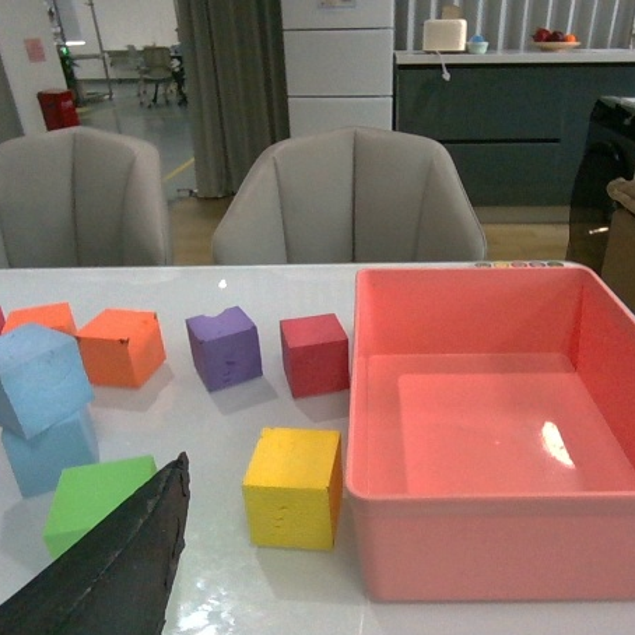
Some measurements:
- What's the left-right, up-down, front-back correction to get the jaws on the yellow cube at (293, 476)? No need to be exact. Answer in a sentence.
- Relative to the gripper's fingertips, the yellow cube at (293, 476) is positioned 0.05m left, 0.20m down and 0.21m forward.
